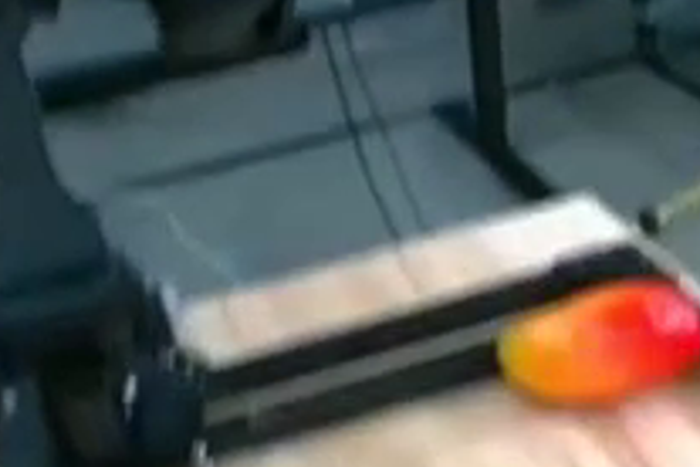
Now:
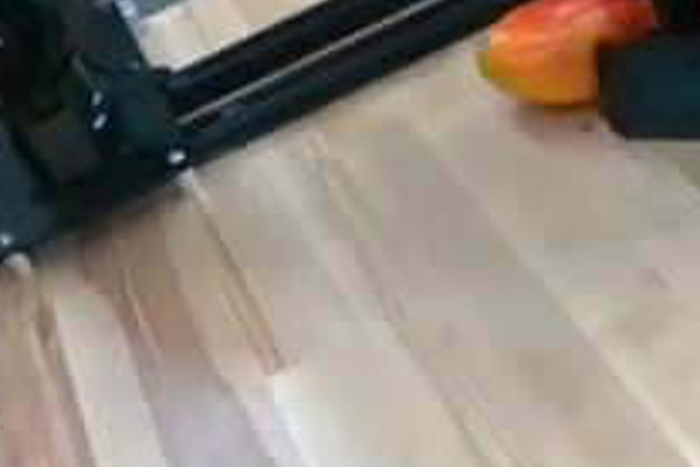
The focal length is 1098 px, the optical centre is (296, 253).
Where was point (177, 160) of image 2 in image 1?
[199, 454]
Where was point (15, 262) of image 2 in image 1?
out of view
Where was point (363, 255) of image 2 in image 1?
out of view
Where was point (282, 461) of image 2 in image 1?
out of view
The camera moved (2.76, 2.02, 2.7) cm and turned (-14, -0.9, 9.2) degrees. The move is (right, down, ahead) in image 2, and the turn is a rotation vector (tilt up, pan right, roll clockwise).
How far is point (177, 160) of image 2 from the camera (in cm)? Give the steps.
Match in image 1: (199, 454)
Lens distortion: small
With the camera's turn undone = (199, 454) rotated by (14, 0.9, -9.2) degrees = (229, 196)
Shift in x = 229 - 177 = 52 px
Pixels from centre = 229 - 296 = -67 px
Depth = (focal length * move right - pixels from centre * move ahead) / shift = (1098 * 2.76 - (-67) * 2.7) / 52 = (3030.48 - (-180.9)) / 52 = 3211.38 / 52 = 61.8 cm
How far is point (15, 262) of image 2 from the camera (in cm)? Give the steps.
Match in image 1: out of view, so can't triangulate
Depth by eye ≈ 62.9 cm
